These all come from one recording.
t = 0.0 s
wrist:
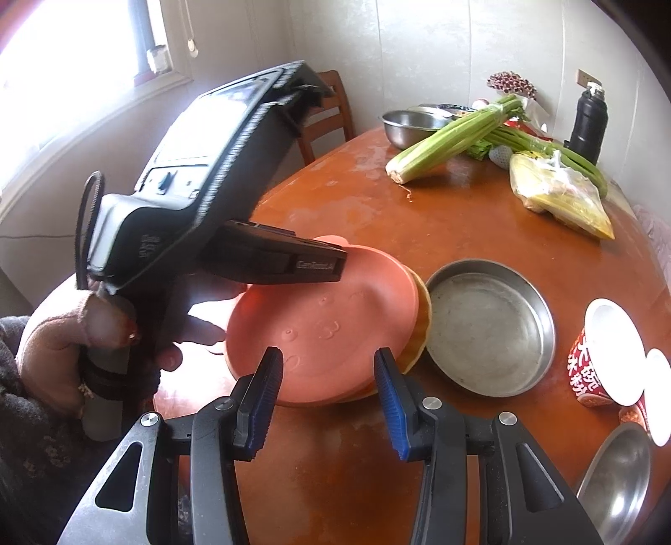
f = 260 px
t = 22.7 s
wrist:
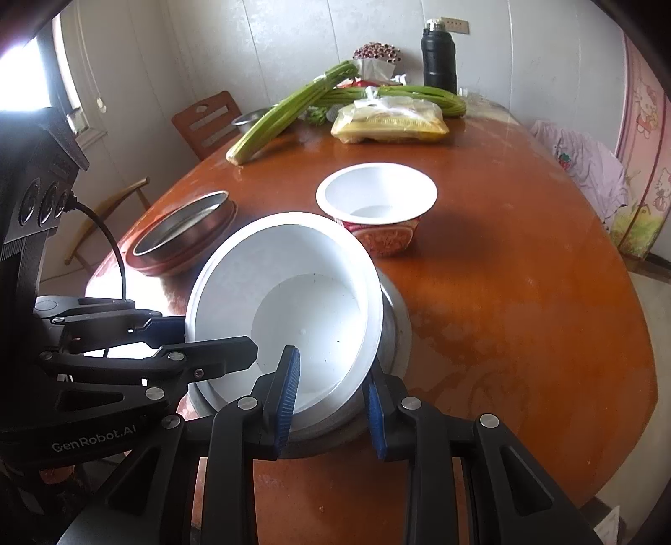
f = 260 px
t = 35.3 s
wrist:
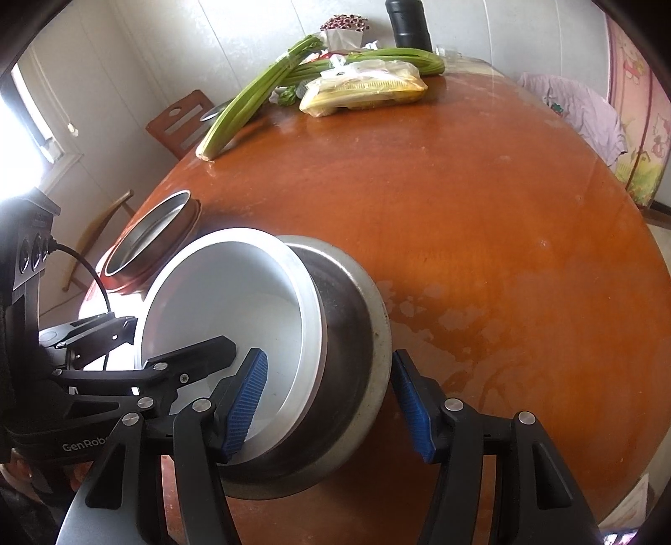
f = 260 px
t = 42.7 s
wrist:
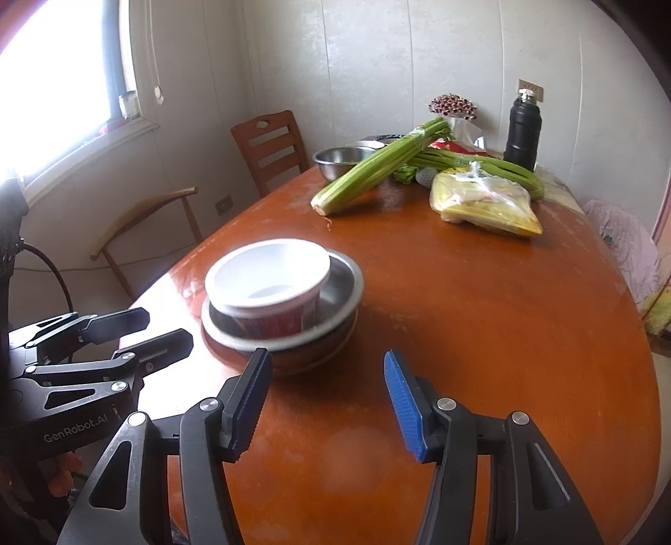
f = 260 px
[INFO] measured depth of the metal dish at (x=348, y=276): 22 centimeters
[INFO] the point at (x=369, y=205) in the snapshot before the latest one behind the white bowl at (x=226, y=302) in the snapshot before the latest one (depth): 7 centimeters
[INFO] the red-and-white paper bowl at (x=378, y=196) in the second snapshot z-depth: 27 centimeters
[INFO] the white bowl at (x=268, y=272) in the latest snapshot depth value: 24 centimeters
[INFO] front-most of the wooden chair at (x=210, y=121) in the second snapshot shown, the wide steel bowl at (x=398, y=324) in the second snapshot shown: the wide steel bowl
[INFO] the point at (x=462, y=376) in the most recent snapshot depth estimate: 22 centimeters
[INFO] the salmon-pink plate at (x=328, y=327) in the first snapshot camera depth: 20 centimeters
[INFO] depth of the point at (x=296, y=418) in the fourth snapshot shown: 20 centimeters
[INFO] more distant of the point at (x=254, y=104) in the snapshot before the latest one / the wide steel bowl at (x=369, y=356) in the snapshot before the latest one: the point at (x=254, y=104) in the snapshot before the latest one
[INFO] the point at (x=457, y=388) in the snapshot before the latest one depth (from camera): 12 centimeters
